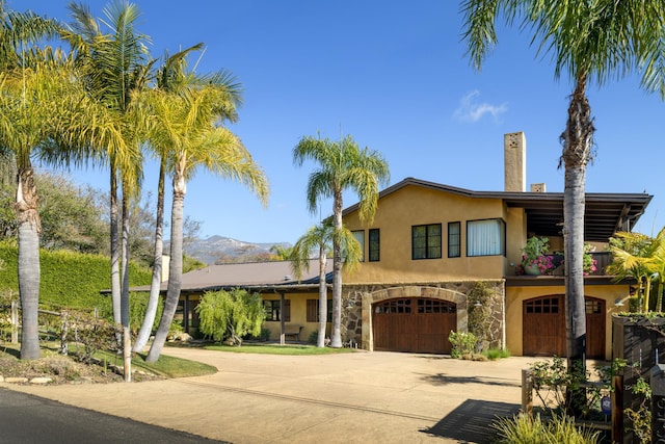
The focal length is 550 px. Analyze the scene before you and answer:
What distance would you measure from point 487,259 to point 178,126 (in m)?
12.8

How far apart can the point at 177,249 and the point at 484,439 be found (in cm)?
1020

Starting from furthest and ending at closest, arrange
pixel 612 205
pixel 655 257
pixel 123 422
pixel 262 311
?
1. pixel 262 311
2. pixel 612 205
3. pixel 655 257
4. pixel 123 422

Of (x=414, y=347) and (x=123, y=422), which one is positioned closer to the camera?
(x=123, y=422)

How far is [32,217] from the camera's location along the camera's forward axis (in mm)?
13836

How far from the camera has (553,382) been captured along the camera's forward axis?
7.83 m

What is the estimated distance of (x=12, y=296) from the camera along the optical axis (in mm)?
18484

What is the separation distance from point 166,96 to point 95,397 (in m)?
8.33

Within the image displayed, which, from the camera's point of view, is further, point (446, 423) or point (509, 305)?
point (509, 305)

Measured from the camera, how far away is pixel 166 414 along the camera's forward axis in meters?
9.55

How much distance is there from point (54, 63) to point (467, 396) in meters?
13.9

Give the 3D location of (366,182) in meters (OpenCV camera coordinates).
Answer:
(1.35, -1.58, 22.05)

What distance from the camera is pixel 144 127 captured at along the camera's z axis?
48.5ft

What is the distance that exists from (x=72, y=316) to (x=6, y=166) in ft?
21.6

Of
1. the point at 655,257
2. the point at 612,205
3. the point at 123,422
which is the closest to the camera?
the point at 123,422

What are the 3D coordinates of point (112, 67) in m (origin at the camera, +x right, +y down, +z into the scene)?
(-6.36, -4.48, 15.91)

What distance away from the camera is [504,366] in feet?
57.7

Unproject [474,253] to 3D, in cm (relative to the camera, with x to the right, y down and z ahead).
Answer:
(561, 123, 2173)

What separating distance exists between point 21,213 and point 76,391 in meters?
4.96

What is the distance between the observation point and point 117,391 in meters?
11.8

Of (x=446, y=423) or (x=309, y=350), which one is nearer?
(x=446, y=423)

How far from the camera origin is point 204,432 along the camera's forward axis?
8.31 m

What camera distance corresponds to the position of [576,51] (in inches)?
346
